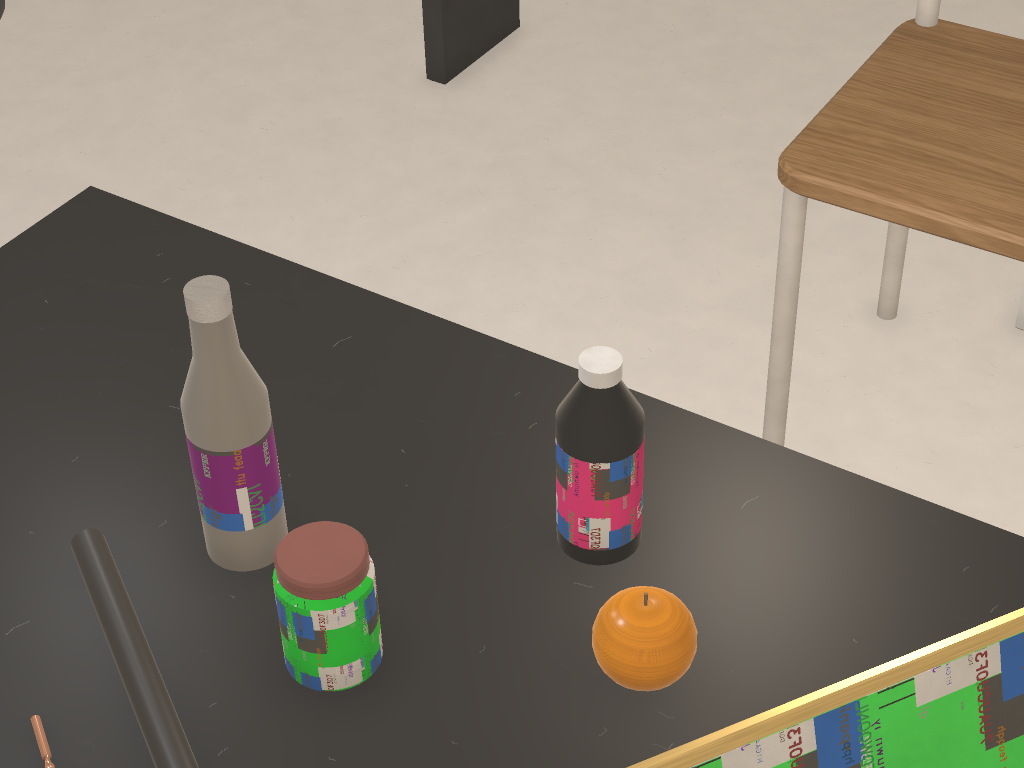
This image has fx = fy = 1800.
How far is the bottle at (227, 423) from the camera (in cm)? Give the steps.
Real size ≈ 5.8 cm
Endpoints: (185, 430), (270, 416)
Size in pixels = sqrt((270 - 185)^2 + (430 - 416)^2) = 86 px
Depth = focal length * real size / size in pixels = 1800 * 5.8 / 86 = 121.4 cm
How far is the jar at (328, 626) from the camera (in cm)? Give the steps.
Real size ≈ 11.5 cm
Endpoints: (317, 522), (336, 690)
Size in pixels = sqrt((336 - 317)^2 + (690 - 522)^2) = 169 px
Depth = focal length * real size / size in pixels = 1800 * 11.5 / 169 = 122.5 cm
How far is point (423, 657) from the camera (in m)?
1.229
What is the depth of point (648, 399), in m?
1.435
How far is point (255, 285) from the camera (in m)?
1.567
